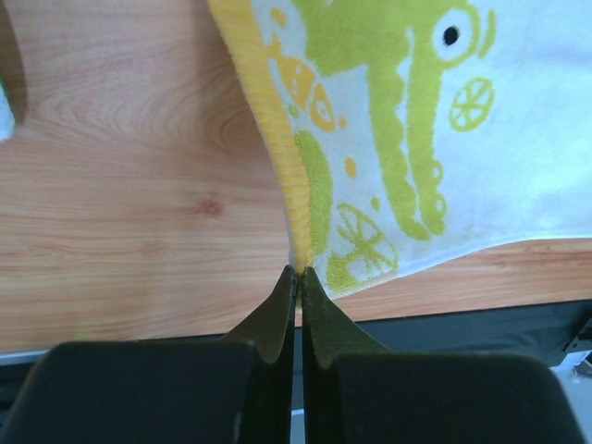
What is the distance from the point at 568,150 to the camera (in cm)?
26.1

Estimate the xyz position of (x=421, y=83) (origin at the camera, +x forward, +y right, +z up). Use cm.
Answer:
(20.6, 6.8, 8.1)

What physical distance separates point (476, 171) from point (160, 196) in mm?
208

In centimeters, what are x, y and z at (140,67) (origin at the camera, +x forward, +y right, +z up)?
(17.0, -7.7, 7.5)

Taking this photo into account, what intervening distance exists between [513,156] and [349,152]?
127mm

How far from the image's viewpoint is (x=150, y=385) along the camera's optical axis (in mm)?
31

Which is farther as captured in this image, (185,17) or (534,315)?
(534,315)

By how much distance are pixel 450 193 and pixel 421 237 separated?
0.037 m

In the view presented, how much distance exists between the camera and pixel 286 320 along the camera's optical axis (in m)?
0.089

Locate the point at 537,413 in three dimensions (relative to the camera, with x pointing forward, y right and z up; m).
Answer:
(0.030, 0.020, -0.016)

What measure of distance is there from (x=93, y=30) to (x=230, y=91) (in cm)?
6.4

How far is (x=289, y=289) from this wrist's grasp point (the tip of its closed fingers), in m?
0.037

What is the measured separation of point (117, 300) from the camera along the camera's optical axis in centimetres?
24.3

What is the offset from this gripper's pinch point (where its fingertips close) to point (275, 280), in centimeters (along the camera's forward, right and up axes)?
(11.9, -1.9, -2.1)

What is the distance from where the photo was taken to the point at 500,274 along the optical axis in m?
0.332

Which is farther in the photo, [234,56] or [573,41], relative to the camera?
[573,41]

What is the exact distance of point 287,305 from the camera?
3.88 inches

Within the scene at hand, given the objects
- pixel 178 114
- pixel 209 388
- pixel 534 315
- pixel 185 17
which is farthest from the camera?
pixel 534 315

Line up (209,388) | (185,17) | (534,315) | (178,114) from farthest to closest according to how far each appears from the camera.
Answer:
(534,315) > (178,114) > (185,17) > (209,388)

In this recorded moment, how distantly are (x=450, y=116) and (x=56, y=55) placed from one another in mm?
211

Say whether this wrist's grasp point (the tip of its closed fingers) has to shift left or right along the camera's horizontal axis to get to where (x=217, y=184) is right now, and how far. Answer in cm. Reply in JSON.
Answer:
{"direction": "left", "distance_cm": 4.9}

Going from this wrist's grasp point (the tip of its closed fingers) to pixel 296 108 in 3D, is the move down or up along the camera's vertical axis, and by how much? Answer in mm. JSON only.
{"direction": "up", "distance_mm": 82}

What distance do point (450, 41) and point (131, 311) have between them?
264 millimetres

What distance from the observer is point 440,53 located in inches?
7.86

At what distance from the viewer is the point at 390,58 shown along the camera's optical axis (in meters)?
0.193

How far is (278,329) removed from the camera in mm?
82

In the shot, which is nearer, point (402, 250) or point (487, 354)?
point (487, 354)
